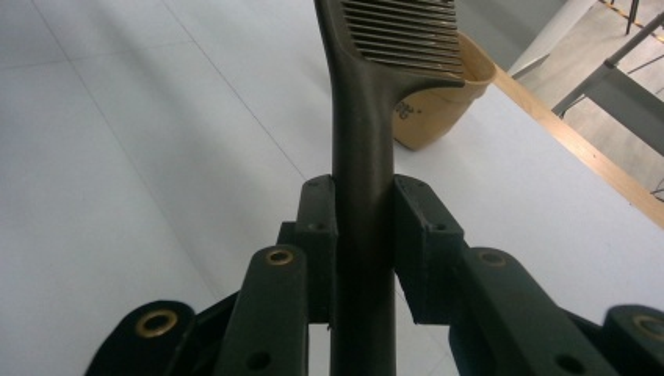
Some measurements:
Checking: how far is pixel x=180, y=69 from my camera right now in centimeters? Use a full sentence.
Relative to the camera, pixel x=180, y=69 sits at a depth of 26.6 centimetres.
For this image, determine the depth of the dark grey comb at x=368, y=101. I need it in centimeters. Use a full sentence.
The dark grey comb at x=368, y=101 sits 8.8 centimetres from the camera.
What depth would a depth sensor at the camera report for pixel x=47, y=91 in centimeters? Use a full sentence.
In this image, the depth of pixel x=47, y=91 is roughly 21.9 centimetres.
